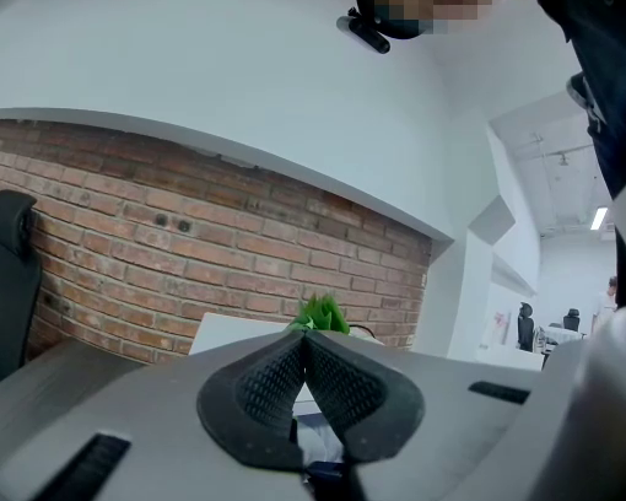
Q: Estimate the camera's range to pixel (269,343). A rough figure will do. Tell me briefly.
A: Roughly 92 mm from the viewpoint.
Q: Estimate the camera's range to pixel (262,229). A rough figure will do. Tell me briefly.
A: Roughly 548 mm from the viewpoint.
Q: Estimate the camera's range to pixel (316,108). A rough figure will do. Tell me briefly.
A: Roughly 476 mm from the viewpoint.
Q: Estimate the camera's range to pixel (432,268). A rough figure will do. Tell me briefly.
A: Roughly 860 mm from the viewpoint.
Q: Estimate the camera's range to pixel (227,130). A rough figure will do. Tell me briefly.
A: Roughly 378 mm from the viewpoint.
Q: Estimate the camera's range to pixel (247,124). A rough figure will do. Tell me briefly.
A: Roughly 397 mm from the viewpoint.
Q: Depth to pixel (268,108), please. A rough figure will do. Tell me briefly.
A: Approximately 418 mm.
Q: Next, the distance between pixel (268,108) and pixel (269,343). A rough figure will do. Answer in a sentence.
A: The distance is about 554 mm.
